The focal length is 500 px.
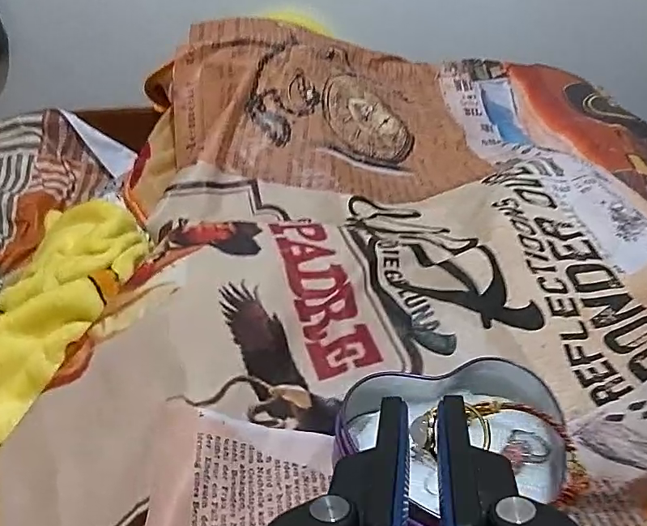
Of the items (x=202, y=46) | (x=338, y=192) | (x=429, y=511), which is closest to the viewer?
(x=429, y=511)

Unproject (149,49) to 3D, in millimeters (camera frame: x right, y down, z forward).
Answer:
(-533, -616, 1304)

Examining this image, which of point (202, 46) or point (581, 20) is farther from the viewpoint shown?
point (581, 20)

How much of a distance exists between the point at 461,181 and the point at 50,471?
1.629 feet

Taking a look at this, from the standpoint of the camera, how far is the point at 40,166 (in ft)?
2.516

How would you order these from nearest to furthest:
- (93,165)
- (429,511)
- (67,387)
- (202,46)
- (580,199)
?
(429,511)
(67,387)
(580,199)
(202,46)
(93,165)

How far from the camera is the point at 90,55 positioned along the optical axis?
1.287 meters

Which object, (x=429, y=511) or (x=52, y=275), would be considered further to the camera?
(x=52, y=275)

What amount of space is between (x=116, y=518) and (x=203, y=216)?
0.990 ft

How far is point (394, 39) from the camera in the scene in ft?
4.403

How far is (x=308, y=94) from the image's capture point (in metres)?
0.546

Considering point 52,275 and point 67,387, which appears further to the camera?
point 52,275

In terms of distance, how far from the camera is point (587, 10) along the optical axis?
1261 millimetres

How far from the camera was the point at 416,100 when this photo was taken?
0.701 meters

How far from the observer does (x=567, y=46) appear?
134.6 centimetres

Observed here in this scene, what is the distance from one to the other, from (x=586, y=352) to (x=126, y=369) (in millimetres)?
259

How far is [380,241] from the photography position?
0.325 m

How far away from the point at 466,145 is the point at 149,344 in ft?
1.733

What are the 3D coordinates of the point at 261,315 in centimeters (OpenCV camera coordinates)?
(-3.3, 2.7, 26.2)

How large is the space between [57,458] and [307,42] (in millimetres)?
578

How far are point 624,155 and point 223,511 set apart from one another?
702 mm

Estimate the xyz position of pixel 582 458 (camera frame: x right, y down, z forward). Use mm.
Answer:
(123, 96, 205)

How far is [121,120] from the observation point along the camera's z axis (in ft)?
2.678
